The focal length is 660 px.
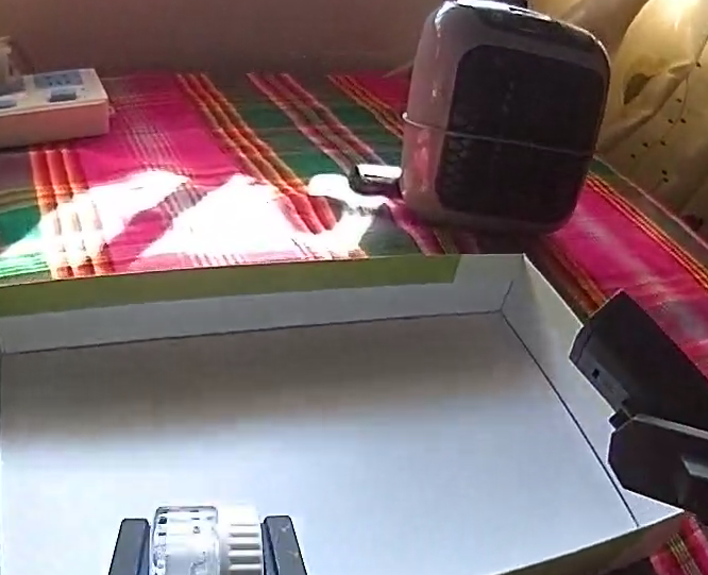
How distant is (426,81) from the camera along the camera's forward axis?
0.346 meters

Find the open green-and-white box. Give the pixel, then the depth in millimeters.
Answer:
[512, 298], 320 millimeters

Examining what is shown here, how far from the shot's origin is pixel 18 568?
166mm

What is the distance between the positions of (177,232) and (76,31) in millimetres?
299

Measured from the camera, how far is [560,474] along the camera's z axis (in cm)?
25.3

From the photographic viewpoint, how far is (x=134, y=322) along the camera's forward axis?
0.815 feet

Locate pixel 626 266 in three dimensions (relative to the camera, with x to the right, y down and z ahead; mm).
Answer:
(186, -19, 419)

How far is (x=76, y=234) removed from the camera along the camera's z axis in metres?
0.312

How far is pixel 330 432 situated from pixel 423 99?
0.197 metres

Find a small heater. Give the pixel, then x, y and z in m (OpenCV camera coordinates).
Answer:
[507, 117], at (0.088, -0.094, 0.349)

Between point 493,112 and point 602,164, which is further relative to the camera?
point 602,164

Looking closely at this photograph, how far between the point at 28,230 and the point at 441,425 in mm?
225

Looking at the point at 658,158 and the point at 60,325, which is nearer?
the point at 60,325

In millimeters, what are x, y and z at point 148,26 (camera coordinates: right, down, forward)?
(-169, -236, 527)

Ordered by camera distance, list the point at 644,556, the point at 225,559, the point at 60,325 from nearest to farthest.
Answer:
the point at 225,559, the point at 644,556, the point at 60,325

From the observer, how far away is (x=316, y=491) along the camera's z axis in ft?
0.724

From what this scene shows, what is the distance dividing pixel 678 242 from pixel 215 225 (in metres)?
0.362

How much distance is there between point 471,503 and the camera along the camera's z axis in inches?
9.15

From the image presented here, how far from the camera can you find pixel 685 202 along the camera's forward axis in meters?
0.769
